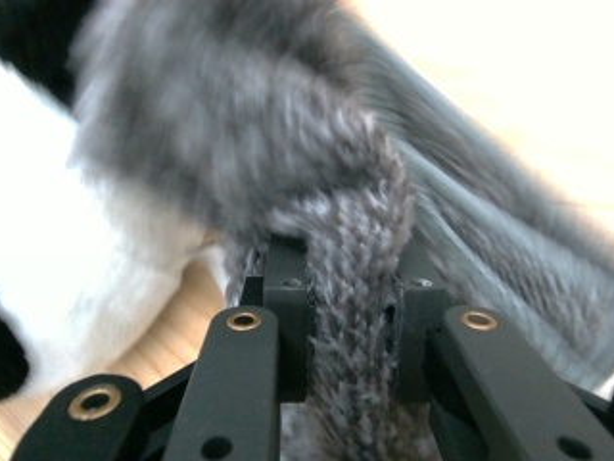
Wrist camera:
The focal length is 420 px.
From the lens, the surface at (x=570, y=185) is about 14.8 cm away.
From the lens, the surface at (x=555, y=141) is about 15.7 cm away.
From the lens, the surface at (x=162, y=321) is about 17.8 cm away.
From the lens, the surface at (x=286, y=308) is about 7.5 cm away.
